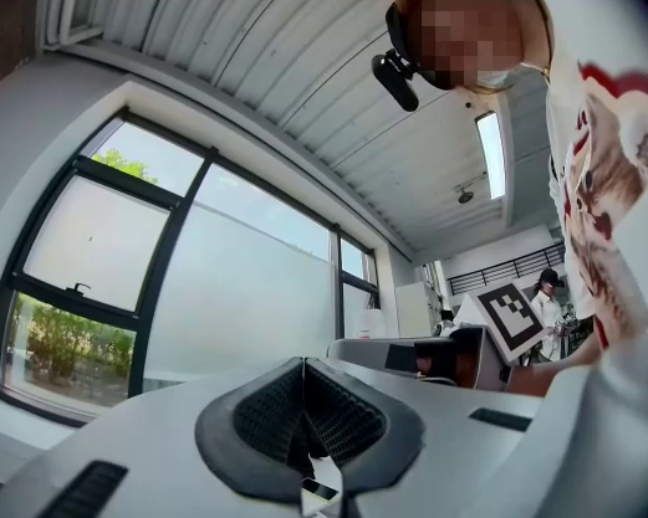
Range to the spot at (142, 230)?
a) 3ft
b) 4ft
a)
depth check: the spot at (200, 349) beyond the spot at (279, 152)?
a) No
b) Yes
a)
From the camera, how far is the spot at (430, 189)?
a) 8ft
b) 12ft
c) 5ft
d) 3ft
a)
